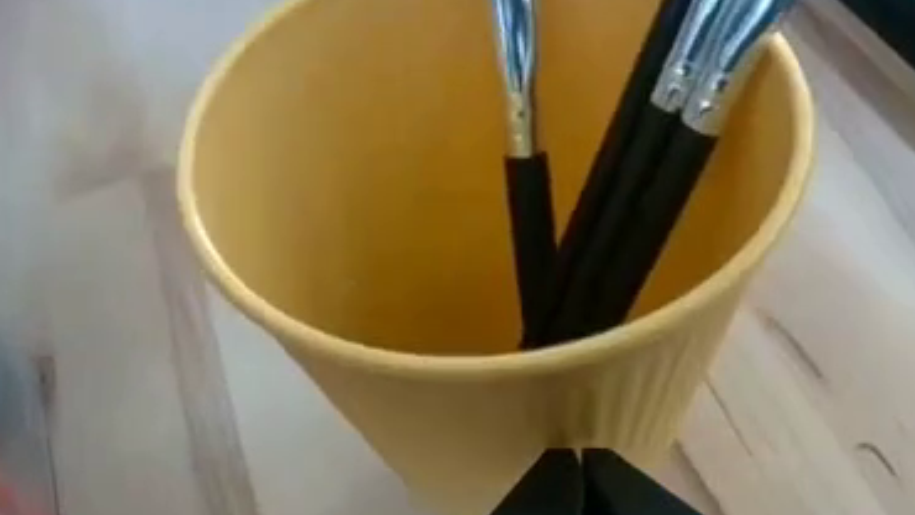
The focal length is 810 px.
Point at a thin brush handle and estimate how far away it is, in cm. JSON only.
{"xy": [530, 201], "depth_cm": 12.8}
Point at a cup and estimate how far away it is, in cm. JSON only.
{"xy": [342, 144], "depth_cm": 13.4}
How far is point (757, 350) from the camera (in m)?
0.20
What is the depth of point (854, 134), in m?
0.24
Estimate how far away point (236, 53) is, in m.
0.11
